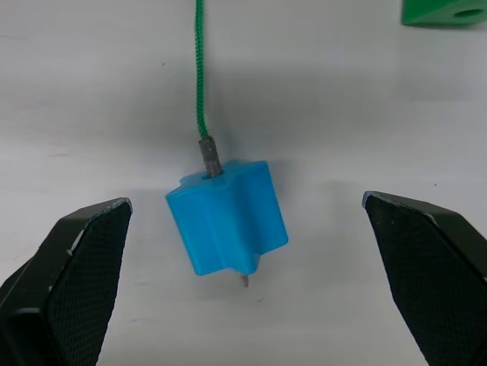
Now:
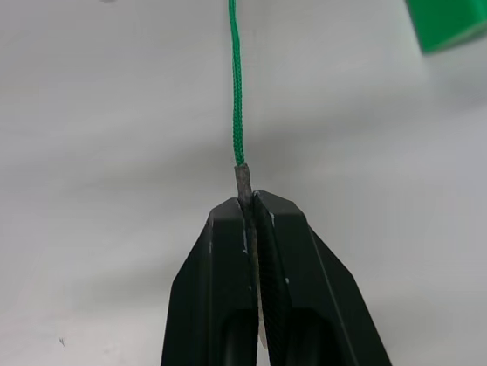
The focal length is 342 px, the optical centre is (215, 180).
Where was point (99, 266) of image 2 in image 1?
out of view
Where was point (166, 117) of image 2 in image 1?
[99, 3]
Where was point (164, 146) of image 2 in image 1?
[88, 35]
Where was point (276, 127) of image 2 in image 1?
[213, 56]
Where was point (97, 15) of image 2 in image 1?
out of view
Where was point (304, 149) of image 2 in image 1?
[234, 90]
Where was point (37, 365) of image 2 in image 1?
out of view
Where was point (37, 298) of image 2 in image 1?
out of view
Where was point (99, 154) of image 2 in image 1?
[13, 18]
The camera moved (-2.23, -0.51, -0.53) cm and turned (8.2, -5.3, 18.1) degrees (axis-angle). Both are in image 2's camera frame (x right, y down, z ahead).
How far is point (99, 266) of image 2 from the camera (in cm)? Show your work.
Match in image 1: out of view, so can't triangulate
Depth ≈ 12.2 cm
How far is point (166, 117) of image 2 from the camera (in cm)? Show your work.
Match in image 1: (99, 3)
Lens distortion: small
Without the rotation = (99, 3) rotated by (-8.2, 5.3, -18.1) degrees = (100, 100)
Parallax in x = 100 − 166 = -66 px
Pixels from centre = 100 − 215 = -115 px
Depth = (focal length × move right − pixels from centre × move ahead) ÷ parallax = (342 × (-2.23) − (-115) × (-0.53)) ÷ (-66) = (-762.66 − 60.95) ÷ (-66) = -823.61 ÷ (-66) = 12.5 cm
